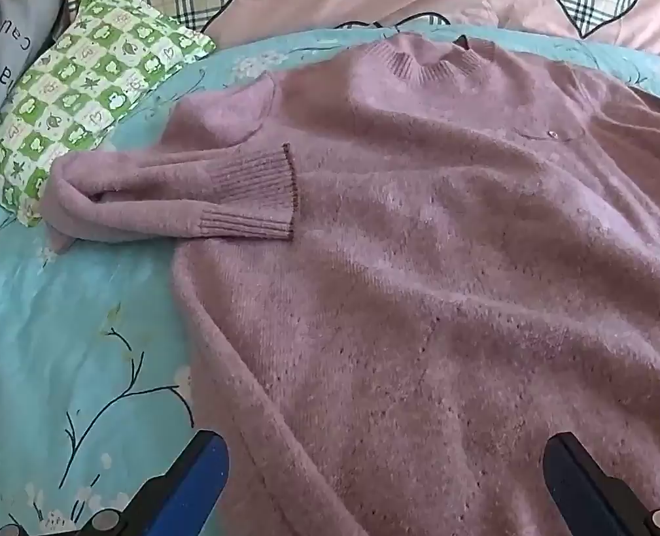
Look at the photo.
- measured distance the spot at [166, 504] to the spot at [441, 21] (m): 0.628
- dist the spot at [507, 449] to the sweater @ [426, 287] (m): 0.100
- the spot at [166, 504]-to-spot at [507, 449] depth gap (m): 0.072
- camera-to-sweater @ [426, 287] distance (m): 0.217
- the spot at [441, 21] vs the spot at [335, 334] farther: spot at [441, 21]
